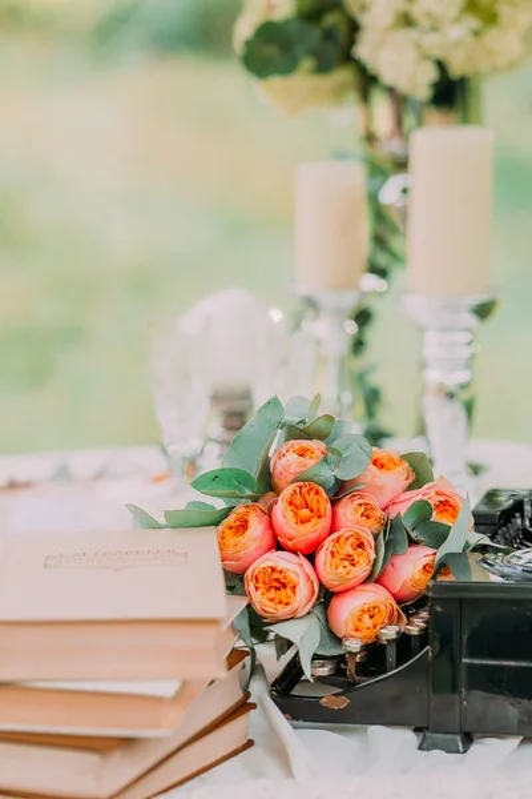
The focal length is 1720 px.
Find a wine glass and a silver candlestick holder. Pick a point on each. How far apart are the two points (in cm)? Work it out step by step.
Wine glass: pixel (180, 389), depth ≈ 197.4 cm
Silver candlestick holder: pixel (448, 374), depth ≈ 201.7 cm
Gap in the image plane ≈ 31.4 cm
Depth gap = 201.7 − 197.4 = 4.3 cm
Distance = √(gap in the image plane² + depth gap²) = √(31.4² + 4.3²) = 31.7 cm
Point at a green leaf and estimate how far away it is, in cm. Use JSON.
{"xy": [256, 438], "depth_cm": 156.0}
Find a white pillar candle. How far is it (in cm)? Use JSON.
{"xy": [450, 211], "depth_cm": 203.0}
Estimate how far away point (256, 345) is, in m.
2.058
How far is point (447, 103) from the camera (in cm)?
216.4
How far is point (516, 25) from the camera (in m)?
2.074
